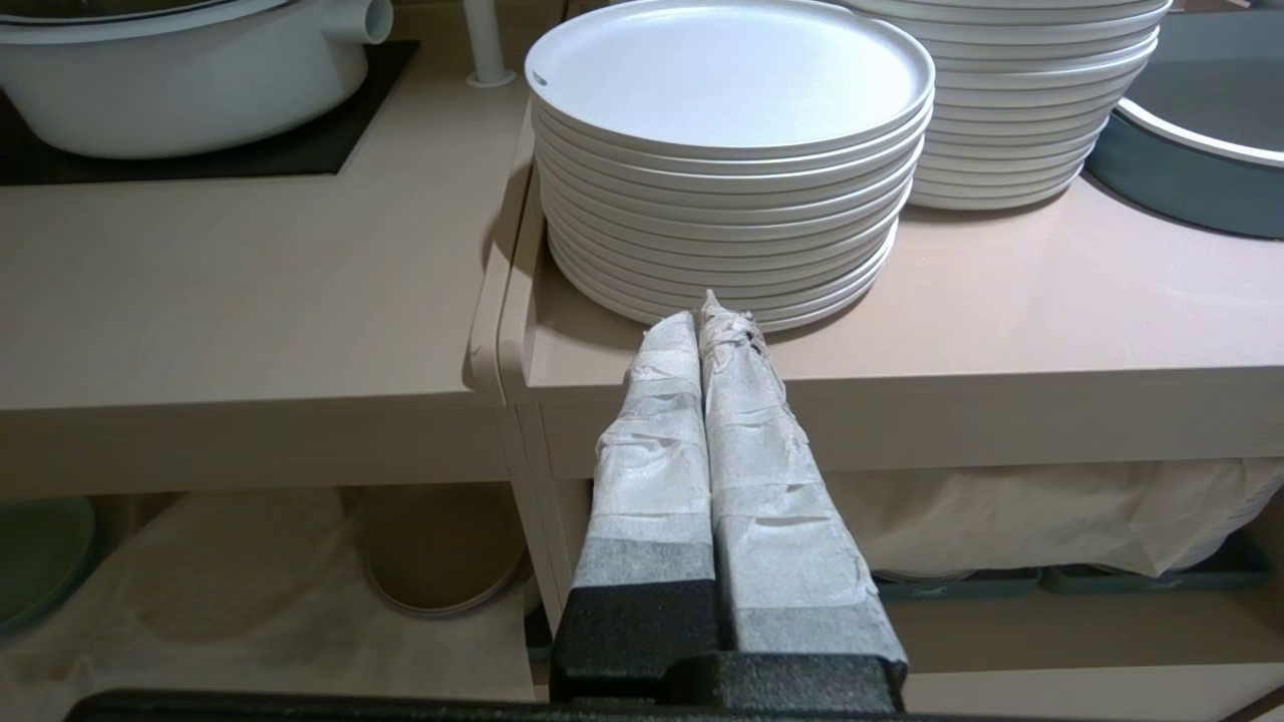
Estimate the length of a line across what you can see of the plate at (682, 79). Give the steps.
Physical size ≈ 22.9 cm
Edges: (528, 79), (933, 79)
Size in pixels = 933 - 528 = 405 px
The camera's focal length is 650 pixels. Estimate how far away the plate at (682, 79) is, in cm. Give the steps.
Depth = focal length * physical size / size in pixels = 650 * 22.9 / 405 = 36.8 cm
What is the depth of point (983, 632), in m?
0.735
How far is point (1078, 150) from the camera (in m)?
0.464
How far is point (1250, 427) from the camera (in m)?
0.410
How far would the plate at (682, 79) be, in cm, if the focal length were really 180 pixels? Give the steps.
Depth = focal length * physical size / size in pixels = 180 * 22.9 / 405 = 10.2 cm
